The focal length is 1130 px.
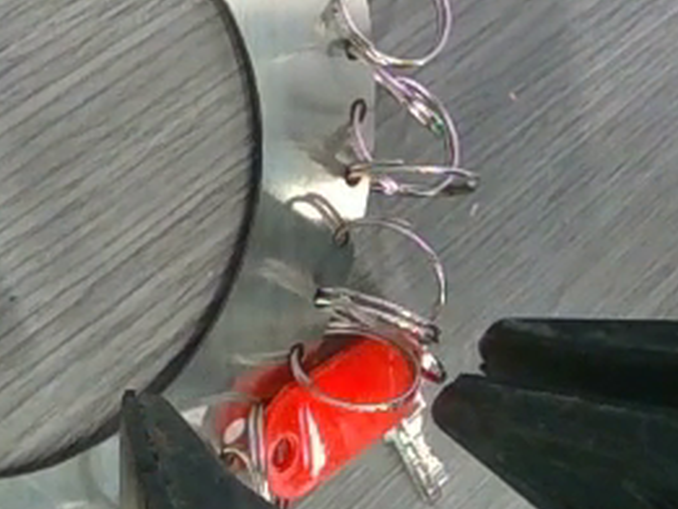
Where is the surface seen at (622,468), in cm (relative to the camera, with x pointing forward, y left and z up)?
(19.0, -4.2, -3.4)

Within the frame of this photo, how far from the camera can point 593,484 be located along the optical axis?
198mm

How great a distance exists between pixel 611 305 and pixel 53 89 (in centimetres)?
17.2

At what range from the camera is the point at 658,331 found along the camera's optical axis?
0.682 ft

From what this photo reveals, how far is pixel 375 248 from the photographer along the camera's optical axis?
221 millimetres

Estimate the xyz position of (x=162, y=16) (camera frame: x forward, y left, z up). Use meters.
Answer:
(0.170, 0.027, 0.036)

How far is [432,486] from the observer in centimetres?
25.6

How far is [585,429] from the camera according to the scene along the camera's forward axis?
0.639ft

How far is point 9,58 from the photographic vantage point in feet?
0.50

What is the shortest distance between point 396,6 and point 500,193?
5.4 cm

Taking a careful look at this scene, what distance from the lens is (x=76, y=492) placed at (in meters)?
0.18

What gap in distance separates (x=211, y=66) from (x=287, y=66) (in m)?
0.02

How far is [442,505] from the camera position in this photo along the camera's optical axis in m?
0.26

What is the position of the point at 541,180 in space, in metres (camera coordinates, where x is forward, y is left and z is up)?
(0.255, -0.040, 0.016)

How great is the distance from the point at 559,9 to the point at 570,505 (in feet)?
0.33

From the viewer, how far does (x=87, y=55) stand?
0.530 ft
